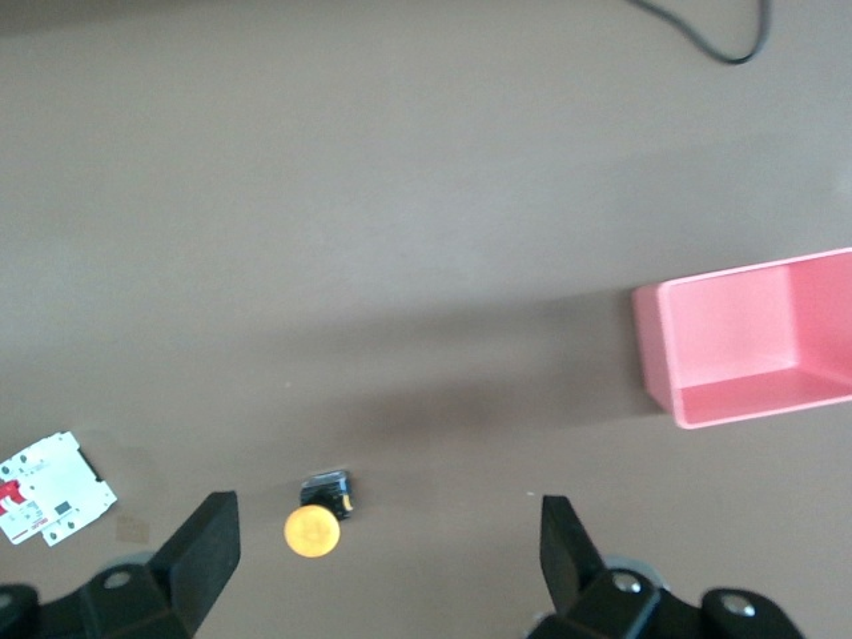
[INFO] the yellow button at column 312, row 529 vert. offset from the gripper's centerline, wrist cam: down by 11.3 cm
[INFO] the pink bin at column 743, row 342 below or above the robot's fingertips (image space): above
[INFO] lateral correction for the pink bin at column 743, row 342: right
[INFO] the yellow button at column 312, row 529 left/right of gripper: left
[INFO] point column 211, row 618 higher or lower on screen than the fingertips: lower
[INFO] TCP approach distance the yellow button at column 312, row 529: 19.4 cm
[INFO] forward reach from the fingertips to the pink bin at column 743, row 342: 27.1 cm
